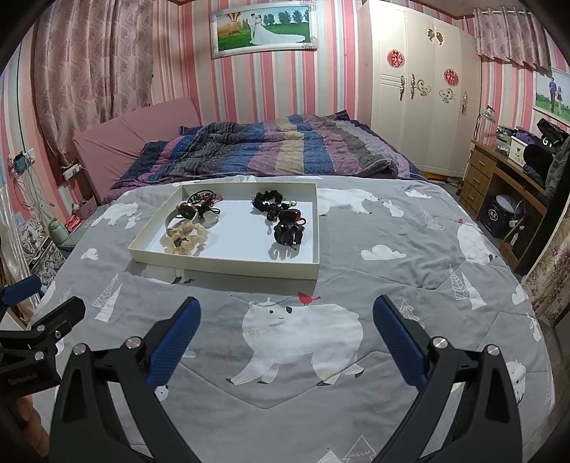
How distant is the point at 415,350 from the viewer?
0.07m

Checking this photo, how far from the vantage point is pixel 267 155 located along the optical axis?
1.37 meters

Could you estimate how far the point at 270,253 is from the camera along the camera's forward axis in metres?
0.36

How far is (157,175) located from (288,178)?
1189 mm

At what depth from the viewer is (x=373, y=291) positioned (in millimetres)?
289

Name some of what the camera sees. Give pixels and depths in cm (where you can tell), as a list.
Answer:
- cream scrunchie [185, 237]: 37.4 cm
- black scrunchie [267, 199]: 48.5 cm
- watch [187, 211]: 41.8 cm
- wooden desk [506, 178]
- white wardrobe [420, 89]: 171.8 cm
- white tray [228, 265]: 30.9 cm

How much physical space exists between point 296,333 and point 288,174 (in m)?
1.04

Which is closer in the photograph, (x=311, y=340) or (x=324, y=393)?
(x=324, y=393)

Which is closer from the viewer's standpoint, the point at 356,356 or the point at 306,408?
the point at 306,408

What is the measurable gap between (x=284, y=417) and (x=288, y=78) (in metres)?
3.07

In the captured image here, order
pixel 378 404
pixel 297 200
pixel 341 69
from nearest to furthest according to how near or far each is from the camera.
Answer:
pixel 378 404 < pixel 297 200 < pixel 341 69

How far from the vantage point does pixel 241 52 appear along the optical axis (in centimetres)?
206.9

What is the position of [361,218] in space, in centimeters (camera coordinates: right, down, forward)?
(15.2, -3.1, 42.5)

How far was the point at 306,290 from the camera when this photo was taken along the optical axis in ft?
0.98

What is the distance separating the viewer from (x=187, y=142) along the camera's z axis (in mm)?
1602

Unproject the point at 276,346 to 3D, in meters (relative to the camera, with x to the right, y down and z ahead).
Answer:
(-0.011, 0.132, 0.235)

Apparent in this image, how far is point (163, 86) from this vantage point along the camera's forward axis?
1.89 meters

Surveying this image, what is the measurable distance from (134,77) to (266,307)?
2385 millimetres
